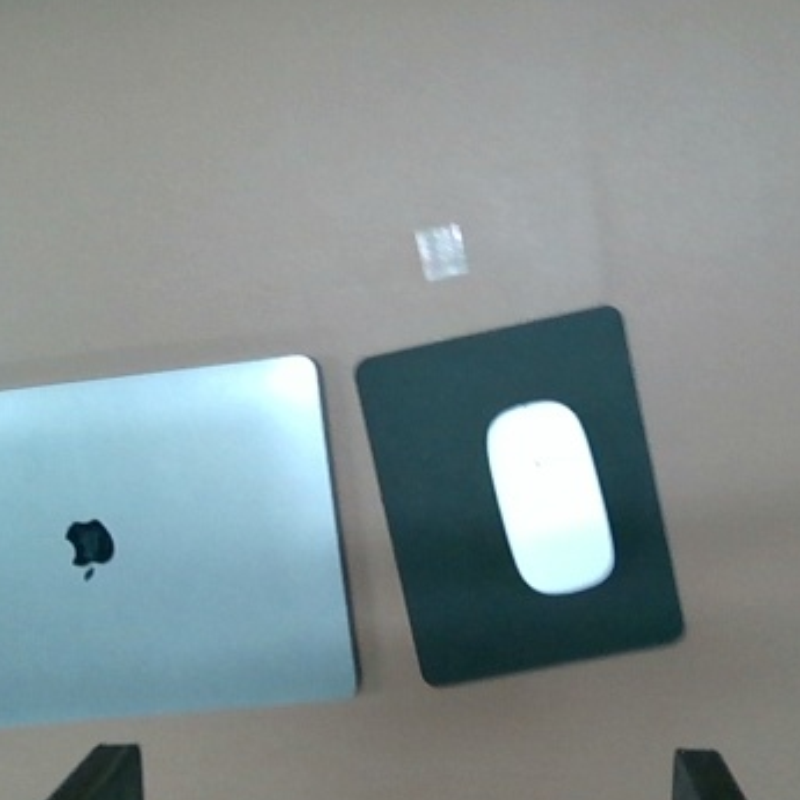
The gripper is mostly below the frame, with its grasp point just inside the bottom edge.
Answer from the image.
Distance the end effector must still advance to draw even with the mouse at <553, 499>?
roughly 374 mm
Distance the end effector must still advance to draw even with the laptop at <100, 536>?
roughly 385 mm
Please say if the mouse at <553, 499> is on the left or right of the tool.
right
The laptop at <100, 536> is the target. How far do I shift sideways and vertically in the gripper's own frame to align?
left: 215 mm and down: 37 mm
